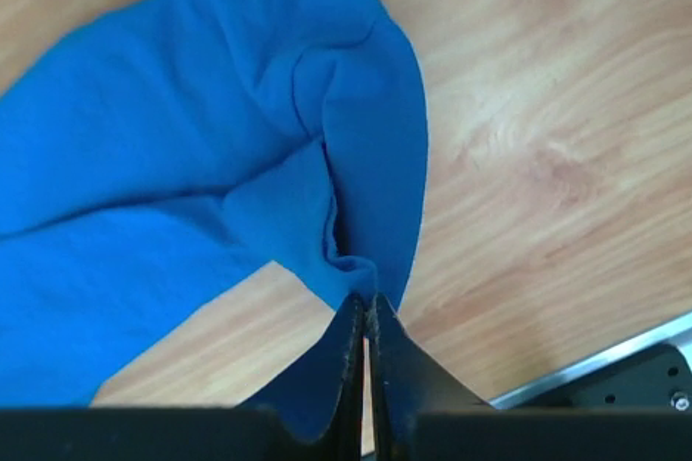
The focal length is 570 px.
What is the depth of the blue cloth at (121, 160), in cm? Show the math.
Real span: about 16.8 cm
Edge pixels: (76, 32), (179, 321)
Span in the image = sqrt((179 - 76)^2 + (321 - 32)^2) = 307 px
Distance from the camera = focal length * real span / span in the image = 570 * 16.8 / 307 = 31.2 cm
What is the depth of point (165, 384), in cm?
37.2
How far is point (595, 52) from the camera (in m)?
0.294
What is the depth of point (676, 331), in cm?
34.4
